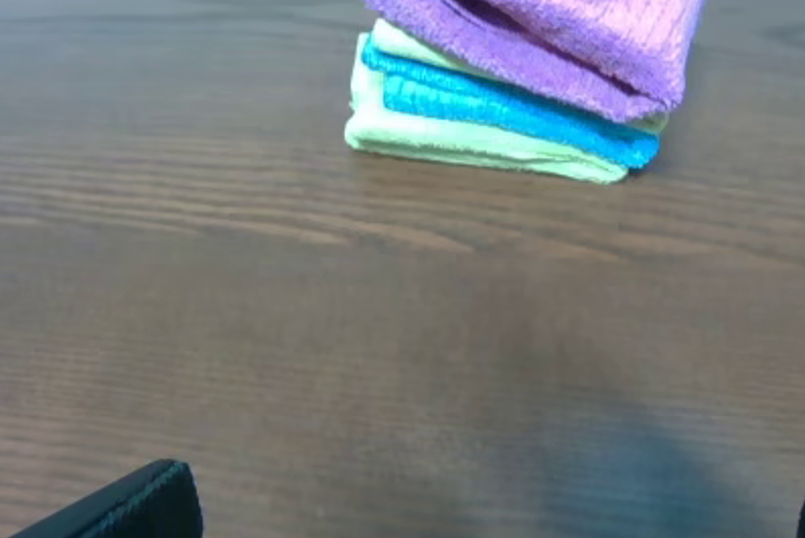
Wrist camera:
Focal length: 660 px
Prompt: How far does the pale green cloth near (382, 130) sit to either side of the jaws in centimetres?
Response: Relative to the jaws, the side-to-side position of the pale green cloth near (382, 130) is 5.9 cm to the left.

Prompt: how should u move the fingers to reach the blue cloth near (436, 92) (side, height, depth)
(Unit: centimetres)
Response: The hand-frame displacement from the fingertips to the blue cloth near (436, 92) is 2.9 cm to the left, 0.3 cm up and 26.9 cm forward.

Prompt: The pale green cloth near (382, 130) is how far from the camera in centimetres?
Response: The estimated depth of the pale green cloth near (382, 130) from the camera is 34.8 cm.

